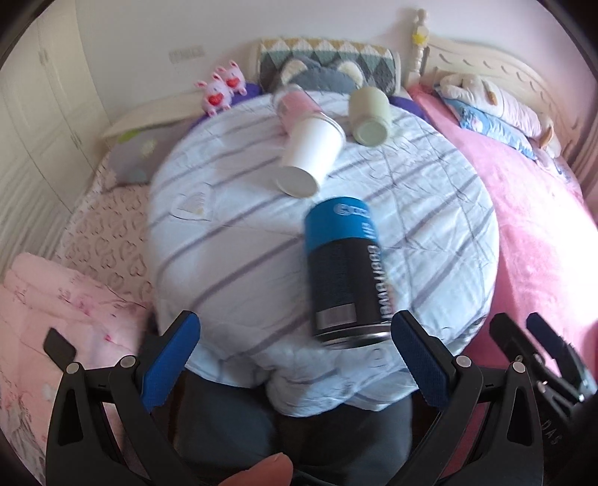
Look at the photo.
[INFO] the spot at <236, 61> depth estimate: 98.7cm
[INFO] the spot at <139, 271> to the striped quilt seen at <224, 239> dist: 67.0cm
[INFO] sensor-to-striped quilt seen at <224, 239> distance: 23.3cm
